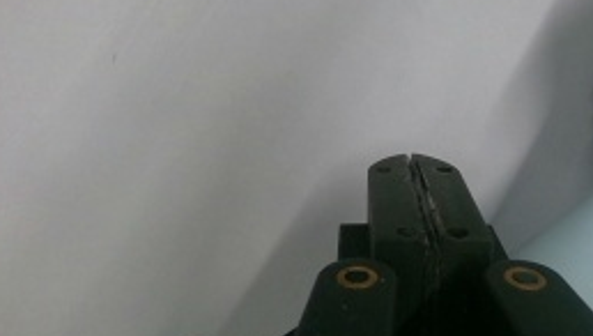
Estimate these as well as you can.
<question>Is distance camera to the spot at (129, 235) smaller than 3.6 in? (Y/N)</question>
<answer>N</answer>
<question>Find the depth of the spot at (276, 205). Give it in inches. Tell me briefly.</question>
<answer>The spot at (276, 205) sits about 5.0 in away.</answer>
<question>Could you tell me how far apart the spot at (318, 37) and the spot at (405, 8) really are? Give it in inches. Tell me briefly.</question>
<answer>It comes to 1.0 in.</answer>
<question>Could you estimate how far the spot at (72, 279) is from the camera? Give it in inches. Tell me briefly.</question>
<answer>Its depth is about 5.2 in.</answer>
